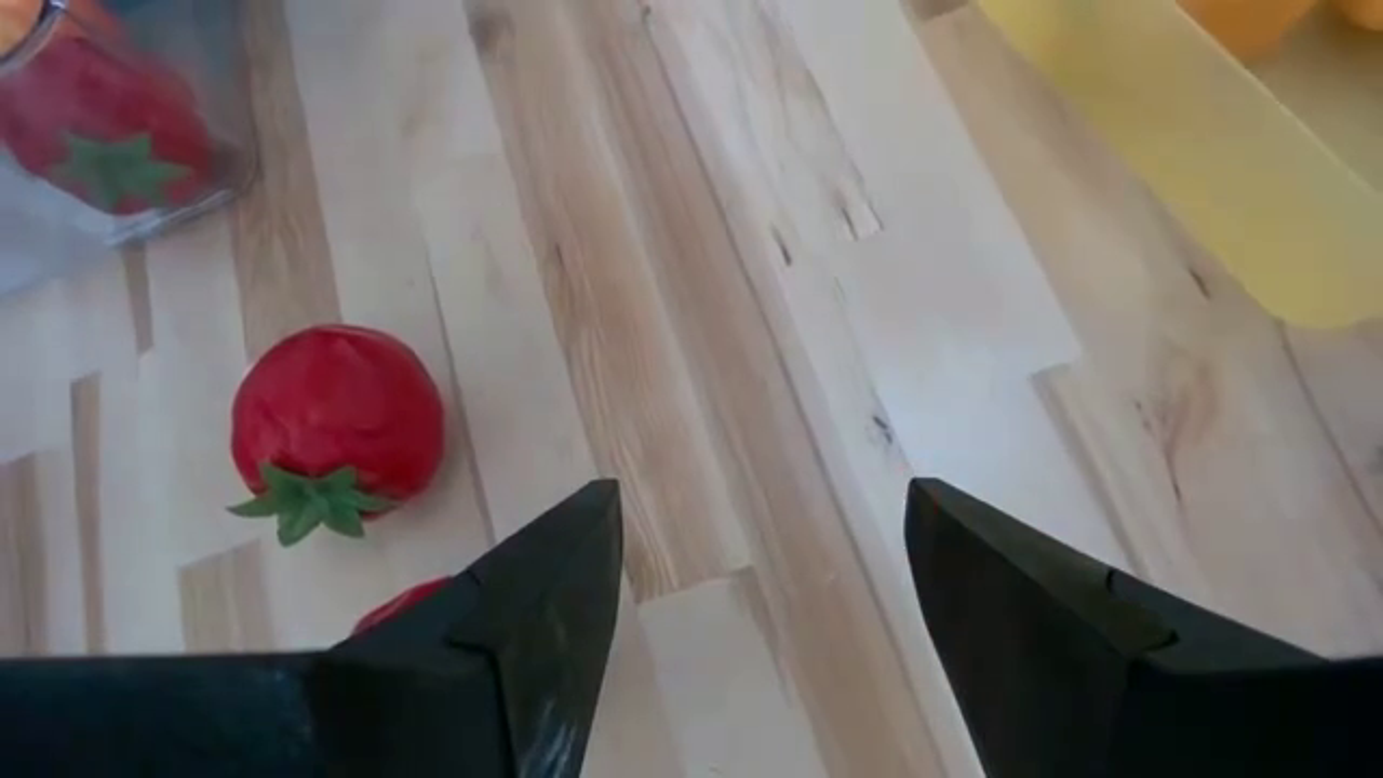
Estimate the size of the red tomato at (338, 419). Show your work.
Physical size: about 6.7 cm
Edge pixels: (338, 327), (338, 530)
Apparent size = 530 - 327 = 203 px
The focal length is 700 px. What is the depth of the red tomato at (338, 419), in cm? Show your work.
Distance = focal length * physical size / apparent size = 700 * 6.7 / 203 = 23.1 cm
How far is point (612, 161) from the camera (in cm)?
29.2
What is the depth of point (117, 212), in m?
0.303
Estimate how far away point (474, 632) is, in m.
0.061
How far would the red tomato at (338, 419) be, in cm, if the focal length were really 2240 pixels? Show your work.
Distance = focal length * physical size / apparent size = 2240 * 6.7 / 203 = 73.9 cm
